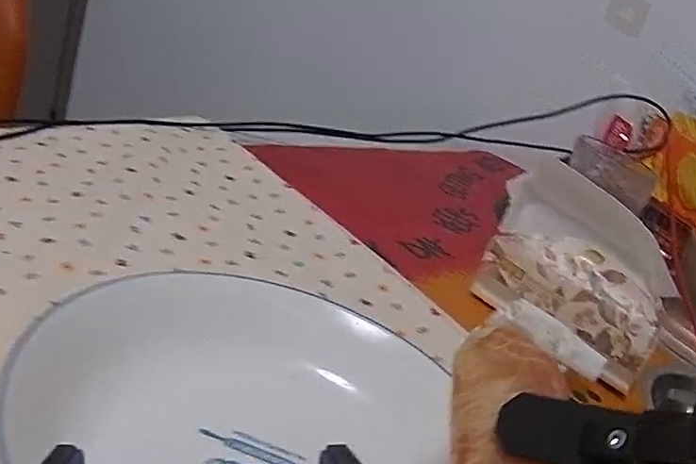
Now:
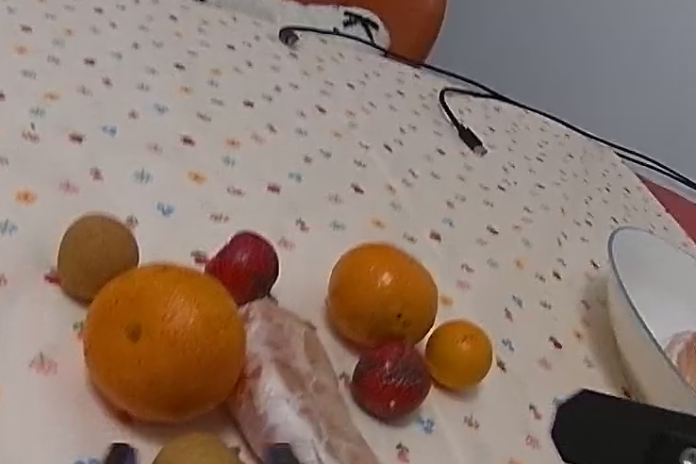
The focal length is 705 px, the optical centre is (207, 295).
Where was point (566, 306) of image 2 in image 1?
hidden
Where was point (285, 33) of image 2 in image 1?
out of view
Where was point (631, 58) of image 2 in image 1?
[296, 3]
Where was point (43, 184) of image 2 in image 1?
out of view
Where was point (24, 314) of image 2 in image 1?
out of view
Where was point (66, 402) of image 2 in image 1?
out of view
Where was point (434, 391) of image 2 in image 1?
out of view
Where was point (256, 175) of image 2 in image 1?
out of view
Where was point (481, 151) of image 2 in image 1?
out of view
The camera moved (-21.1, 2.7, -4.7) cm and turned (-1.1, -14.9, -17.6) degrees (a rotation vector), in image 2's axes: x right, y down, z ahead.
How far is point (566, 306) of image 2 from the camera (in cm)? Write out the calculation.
Match in image 1: hidden, so can't triangulate
Depth ≈ 33.7 cm
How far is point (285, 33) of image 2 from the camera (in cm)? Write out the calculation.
Match in image 1: out of view, so can't triangulate
Depth ≈ 50.3 cm
